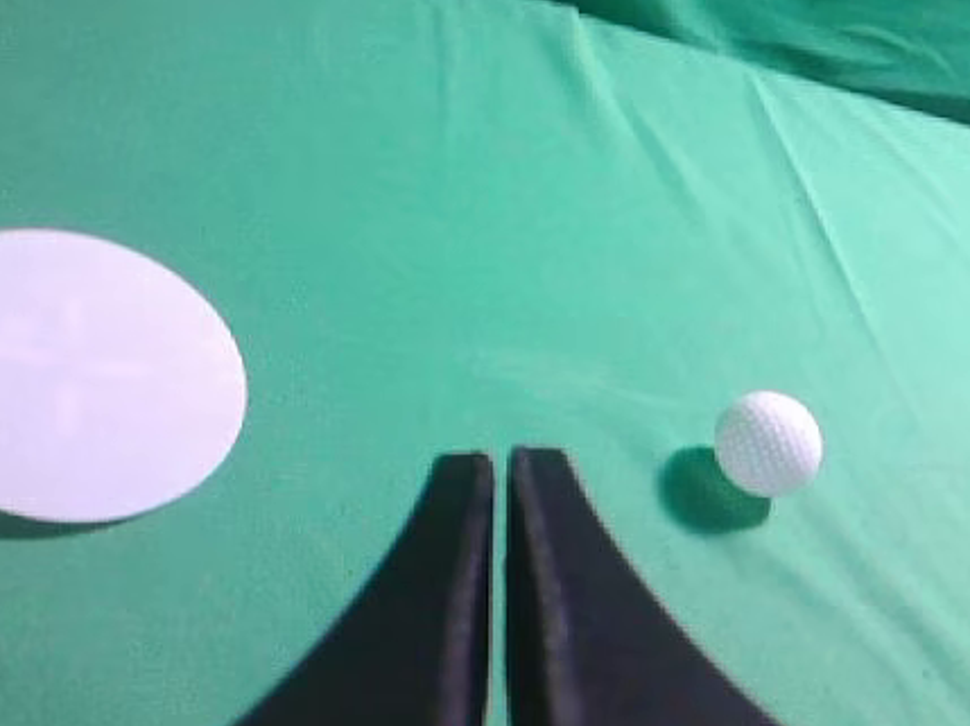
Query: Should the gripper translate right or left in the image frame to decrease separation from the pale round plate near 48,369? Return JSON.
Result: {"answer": "left"}
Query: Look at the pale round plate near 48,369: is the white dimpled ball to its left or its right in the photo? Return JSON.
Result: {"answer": "right"}
